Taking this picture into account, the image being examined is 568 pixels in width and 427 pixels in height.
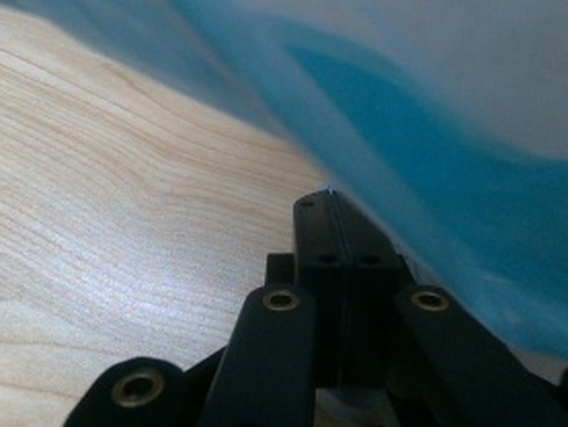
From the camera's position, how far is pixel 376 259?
83 millimetres

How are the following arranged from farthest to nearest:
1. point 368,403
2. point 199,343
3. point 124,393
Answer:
1. point 199,343
2. point 368,403
3. point 124,393

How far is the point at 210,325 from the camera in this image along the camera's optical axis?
115mm

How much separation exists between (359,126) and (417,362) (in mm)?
68

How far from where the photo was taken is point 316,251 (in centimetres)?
8.5

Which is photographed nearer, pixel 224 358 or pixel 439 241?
pixel 224 358

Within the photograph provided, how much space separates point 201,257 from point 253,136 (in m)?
0.053

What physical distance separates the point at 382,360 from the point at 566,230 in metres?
0.064

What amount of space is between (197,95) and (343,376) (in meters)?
0.124

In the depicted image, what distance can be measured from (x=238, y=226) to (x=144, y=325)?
0.040m

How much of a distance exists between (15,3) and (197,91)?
0.092 metres

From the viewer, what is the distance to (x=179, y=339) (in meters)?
0.111

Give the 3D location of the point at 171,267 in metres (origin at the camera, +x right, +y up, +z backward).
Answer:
(-0.031, -0.015, -0.123)

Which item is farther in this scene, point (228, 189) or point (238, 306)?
point (228, 189)

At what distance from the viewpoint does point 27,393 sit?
0.099 m

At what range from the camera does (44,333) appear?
10.7 centimetres

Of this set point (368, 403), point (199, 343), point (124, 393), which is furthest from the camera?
point (199, 343)

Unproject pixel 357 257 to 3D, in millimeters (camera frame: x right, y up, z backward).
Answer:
(14, -8, -82)

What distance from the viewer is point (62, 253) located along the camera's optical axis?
0.120 meters

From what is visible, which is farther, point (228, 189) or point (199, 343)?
point (228, 189)

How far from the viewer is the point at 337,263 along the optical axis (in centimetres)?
8.0

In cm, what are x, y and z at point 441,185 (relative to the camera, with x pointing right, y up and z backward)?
(4.3, 0.7, -12.0)

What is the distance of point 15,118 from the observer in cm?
14.8
